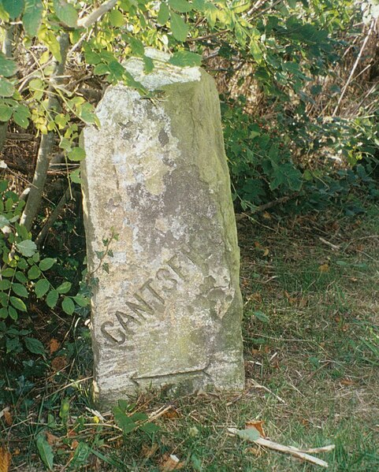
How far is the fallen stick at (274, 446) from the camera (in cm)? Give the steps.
Edge pixels: (227, 430), (330, 451)
True span ≈ 36.4 cm
Apparent span = √((330 - 227)² + (451 - 430)²) = 105 px
Focal length ≈ 640 px
Depth = focal length × true span / apparent span = 640 × 36.4 / 105 = 221.9 cm
